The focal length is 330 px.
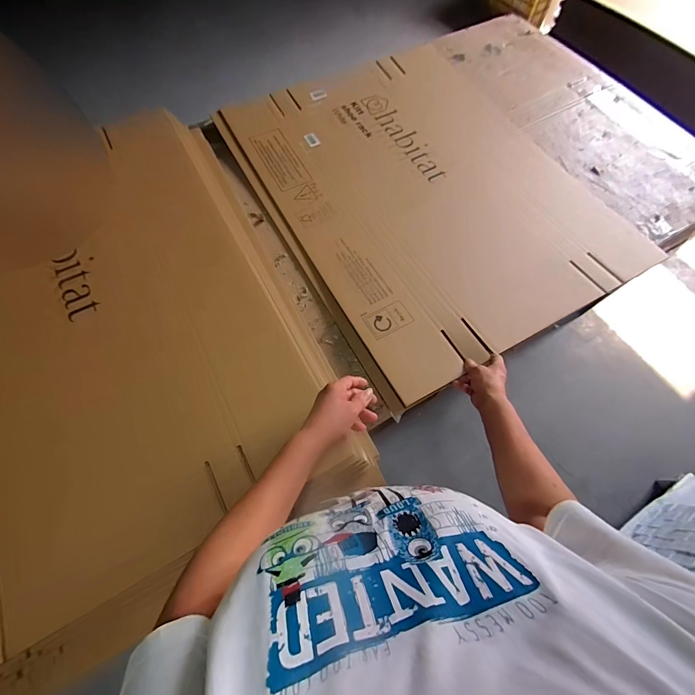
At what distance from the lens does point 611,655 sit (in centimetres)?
16.9

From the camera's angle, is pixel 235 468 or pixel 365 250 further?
pixel 365 250

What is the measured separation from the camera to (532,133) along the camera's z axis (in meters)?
1.073

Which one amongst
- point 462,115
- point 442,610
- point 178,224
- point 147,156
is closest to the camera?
point 442,610

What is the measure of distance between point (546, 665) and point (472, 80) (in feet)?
4.863

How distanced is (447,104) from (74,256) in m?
1.131

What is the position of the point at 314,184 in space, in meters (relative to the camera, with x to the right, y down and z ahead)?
(-0.092, -0.449, 0.925)

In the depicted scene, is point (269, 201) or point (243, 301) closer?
point (243, 301)

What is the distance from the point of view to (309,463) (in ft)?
1.416

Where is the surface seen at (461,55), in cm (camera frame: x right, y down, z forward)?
(42.6, -109.3, 125.3)

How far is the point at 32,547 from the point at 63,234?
2.029 feet

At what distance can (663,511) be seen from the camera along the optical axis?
1189 mm

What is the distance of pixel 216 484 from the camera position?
530 mm

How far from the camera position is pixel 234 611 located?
22.1 centimetres

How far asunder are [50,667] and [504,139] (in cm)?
152.1

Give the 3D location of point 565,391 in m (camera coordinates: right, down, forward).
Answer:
(1.132, 0.227, 1.737)

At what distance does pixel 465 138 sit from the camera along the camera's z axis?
3.237 feet

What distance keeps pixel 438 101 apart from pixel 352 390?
1054mm

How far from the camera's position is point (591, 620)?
18.8cm

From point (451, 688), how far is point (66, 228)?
0.991m

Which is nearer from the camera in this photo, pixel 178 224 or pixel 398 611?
pixel 398 611

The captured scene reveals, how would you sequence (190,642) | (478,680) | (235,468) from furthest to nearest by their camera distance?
(235,468)
(190,642)
(478,680)

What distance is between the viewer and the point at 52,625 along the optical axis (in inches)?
20.01
